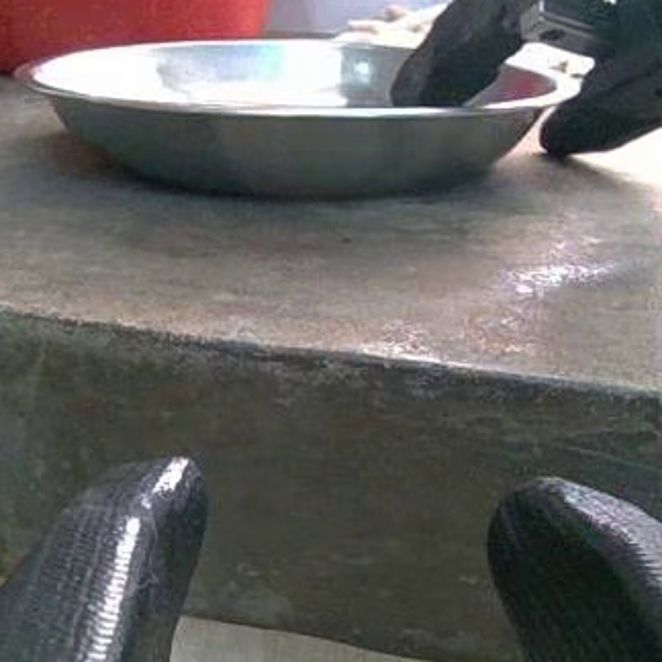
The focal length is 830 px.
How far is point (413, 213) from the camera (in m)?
0.241
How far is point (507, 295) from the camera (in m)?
0.187
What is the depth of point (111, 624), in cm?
6.6
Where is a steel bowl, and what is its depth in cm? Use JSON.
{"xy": [270, 115], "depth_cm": 21.3}
